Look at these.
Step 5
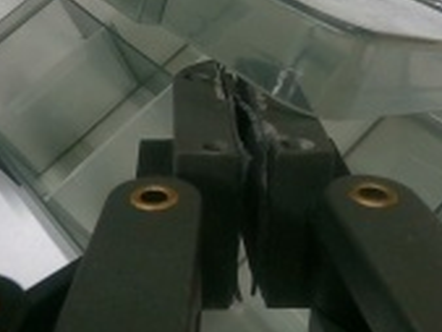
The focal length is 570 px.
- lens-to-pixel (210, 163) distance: 8.2 cm
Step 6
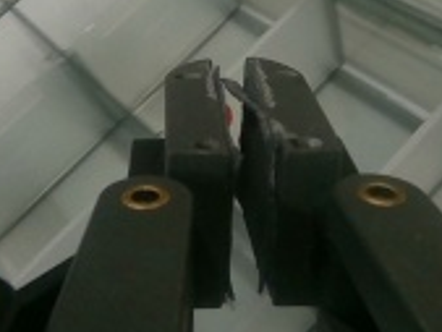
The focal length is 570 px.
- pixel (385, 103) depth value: 17.8 cm
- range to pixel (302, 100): 9.5 cm
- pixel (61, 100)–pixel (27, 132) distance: 1.4 cm
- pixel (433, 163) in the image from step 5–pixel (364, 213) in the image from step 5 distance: 15.0 cm
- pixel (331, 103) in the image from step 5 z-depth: 8.4 cm
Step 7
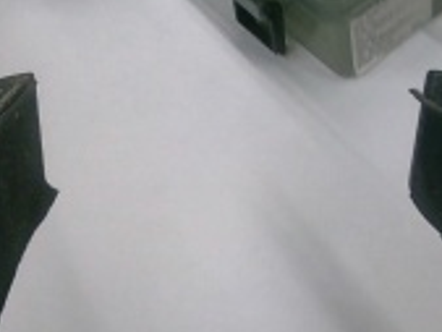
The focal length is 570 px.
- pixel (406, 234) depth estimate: 16.6 cm
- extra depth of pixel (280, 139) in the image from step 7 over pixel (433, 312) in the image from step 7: 4.0 cm
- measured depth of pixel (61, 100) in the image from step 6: 17.7 cm
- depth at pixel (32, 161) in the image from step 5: 24.1 cm
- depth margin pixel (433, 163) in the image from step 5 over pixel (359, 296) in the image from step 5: 14.4 cm
